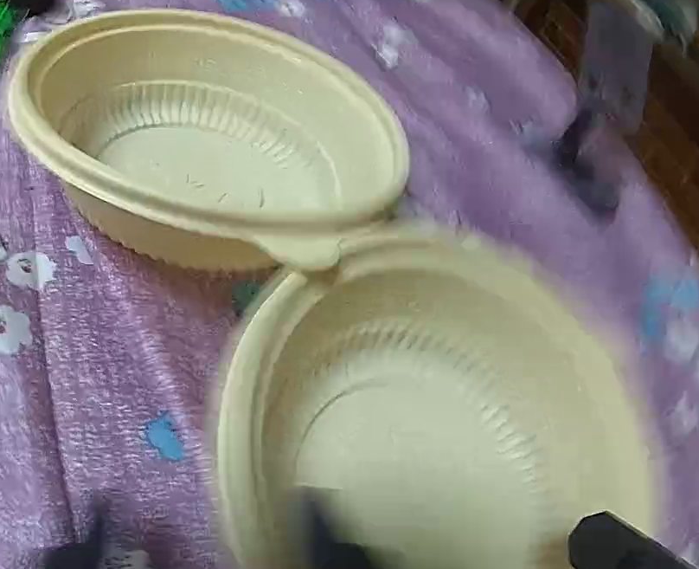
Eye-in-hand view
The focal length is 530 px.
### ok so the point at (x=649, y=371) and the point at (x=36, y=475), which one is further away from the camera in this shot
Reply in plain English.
Between the point at (x=649, y=371) and the point at (x=36, y=475), the greater distance from the camera belongs to the point at (x=649, y=371).

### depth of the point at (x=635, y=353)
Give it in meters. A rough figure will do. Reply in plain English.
The point at (x=635, y=353) has a depth from the camera of 0.25 m.

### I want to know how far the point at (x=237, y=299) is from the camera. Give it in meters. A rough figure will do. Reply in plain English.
The z-distance from the camera to the point at (x=237, y=299) is 0.19 m.

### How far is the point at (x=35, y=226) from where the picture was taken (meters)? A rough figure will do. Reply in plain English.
From where the picture was taken, the point at (x=35, y=226) is about 0.17 m away.

